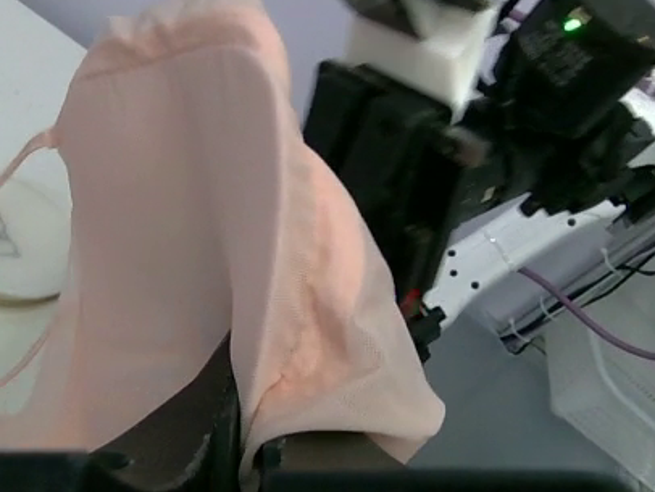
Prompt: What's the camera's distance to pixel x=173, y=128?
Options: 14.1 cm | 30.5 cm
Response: 14.1 cm

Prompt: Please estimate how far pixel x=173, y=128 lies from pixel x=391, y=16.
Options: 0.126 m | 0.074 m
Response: 0.126 m

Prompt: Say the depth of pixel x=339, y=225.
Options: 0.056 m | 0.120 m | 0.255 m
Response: 0.120 m

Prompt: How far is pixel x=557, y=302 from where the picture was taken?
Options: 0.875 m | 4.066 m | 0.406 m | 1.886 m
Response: 0.875 m

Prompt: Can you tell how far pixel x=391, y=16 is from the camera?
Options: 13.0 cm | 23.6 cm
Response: 23.6 cm

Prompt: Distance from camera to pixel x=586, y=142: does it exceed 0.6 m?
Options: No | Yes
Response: No

